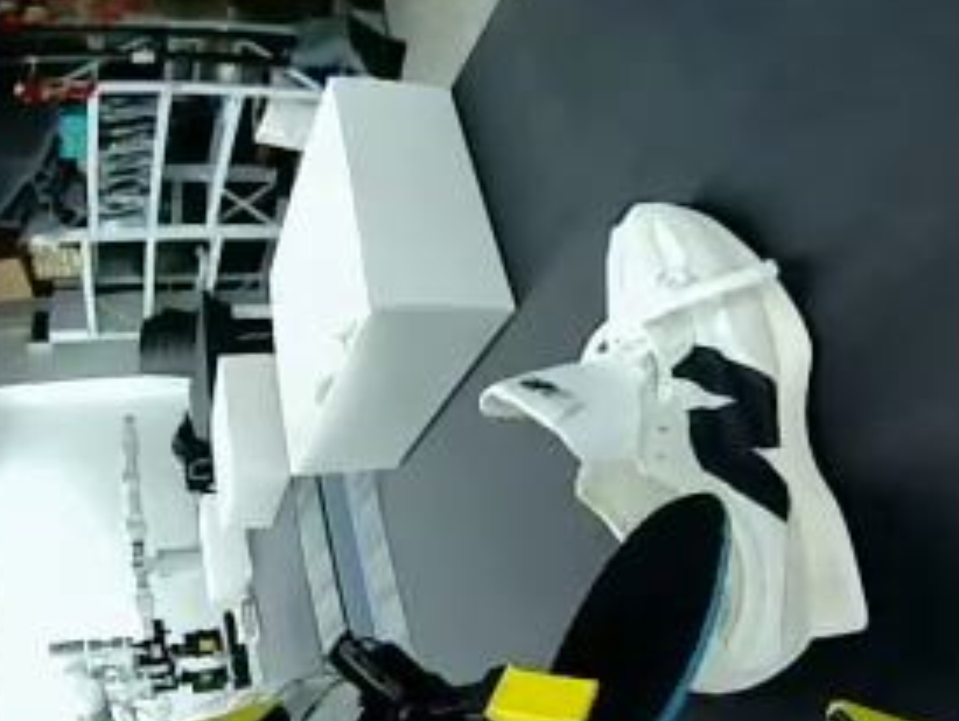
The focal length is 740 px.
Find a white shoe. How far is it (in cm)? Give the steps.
Pixel: (684, 400)
Edges: (610, 314), (854, 629)
Span in pixels = √((854 - 610)² + (629 - 314)²) = 398 px
True span ≈ 21.3 cm
Depth = focal length · true span / span in pixels = 740 · 21.3 / 398 = 39.6 cm
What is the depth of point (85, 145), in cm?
279.0
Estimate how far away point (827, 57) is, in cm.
35.1
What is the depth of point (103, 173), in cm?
306.2
